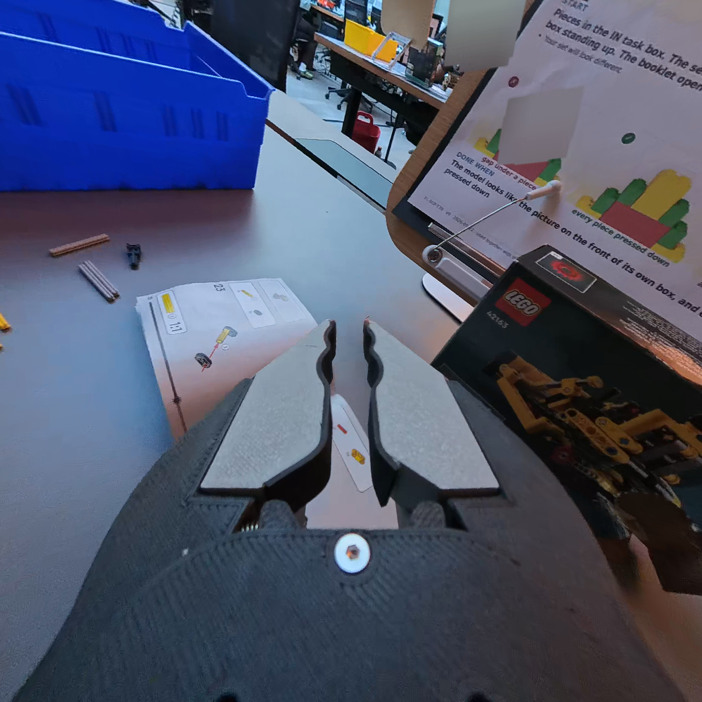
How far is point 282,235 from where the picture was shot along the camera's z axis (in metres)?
0.319

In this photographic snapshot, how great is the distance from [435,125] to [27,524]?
35.1 centimetres

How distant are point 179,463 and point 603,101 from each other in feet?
1.008

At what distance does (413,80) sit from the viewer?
161.5 cm

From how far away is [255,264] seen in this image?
0.276 meters

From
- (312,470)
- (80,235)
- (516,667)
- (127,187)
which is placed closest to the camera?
(516,667)

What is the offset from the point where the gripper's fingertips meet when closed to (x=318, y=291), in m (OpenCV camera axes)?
(-0.030, -0.043, 0.126)

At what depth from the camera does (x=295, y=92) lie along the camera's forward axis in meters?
3.843

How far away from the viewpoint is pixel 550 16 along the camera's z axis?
0.657 ft

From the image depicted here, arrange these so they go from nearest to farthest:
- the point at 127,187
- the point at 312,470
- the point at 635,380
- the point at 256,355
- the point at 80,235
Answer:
1. the point at 312,470
2. the point at 635,380
3. the point at 256,355
4. the point at 80,235
5. the point at 127,187

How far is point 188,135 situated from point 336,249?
0.173 metres

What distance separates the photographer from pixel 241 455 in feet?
0.232

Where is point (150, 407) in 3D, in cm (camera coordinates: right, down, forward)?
(-11.5, 3.2, 16.9)

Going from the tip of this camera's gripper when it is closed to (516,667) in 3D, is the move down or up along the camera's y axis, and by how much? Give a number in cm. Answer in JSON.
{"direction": "down", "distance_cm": 5.6}

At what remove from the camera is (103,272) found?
0.219 m

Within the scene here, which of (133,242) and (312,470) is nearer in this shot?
(312,470)

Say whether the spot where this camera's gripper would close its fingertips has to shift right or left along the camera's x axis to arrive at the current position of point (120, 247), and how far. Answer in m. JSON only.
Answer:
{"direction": "left", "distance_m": 0.186}

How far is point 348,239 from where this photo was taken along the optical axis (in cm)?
35.6

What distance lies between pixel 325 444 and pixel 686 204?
26.7 centimetres

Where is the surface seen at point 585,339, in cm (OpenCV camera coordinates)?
(11.2, -0.6, 14.1)

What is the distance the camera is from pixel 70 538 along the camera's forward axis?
0.126 m

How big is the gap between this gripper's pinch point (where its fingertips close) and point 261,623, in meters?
0.123

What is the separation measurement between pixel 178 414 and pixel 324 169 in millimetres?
452

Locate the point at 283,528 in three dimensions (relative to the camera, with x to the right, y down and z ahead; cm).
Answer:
(-1.3, 3.4, 5.6)

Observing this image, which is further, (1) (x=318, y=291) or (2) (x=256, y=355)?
(1) (x=318, y=291)

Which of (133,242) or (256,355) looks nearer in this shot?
(256,355)

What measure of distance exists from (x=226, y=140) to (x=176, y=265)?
0.503ft
